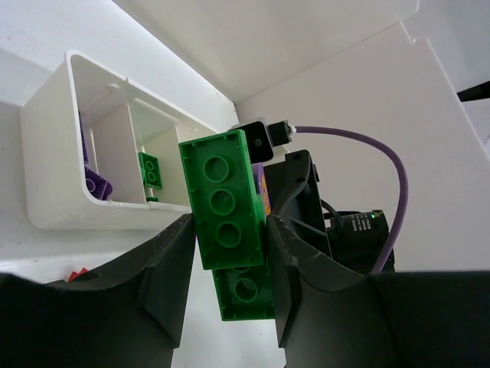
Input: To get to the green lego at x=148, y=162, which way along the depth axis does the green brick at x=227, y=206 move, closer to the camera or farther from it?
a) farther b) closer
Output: a
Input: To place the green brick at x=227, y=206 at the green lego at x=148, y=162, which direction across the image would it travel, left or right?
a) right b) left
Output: b
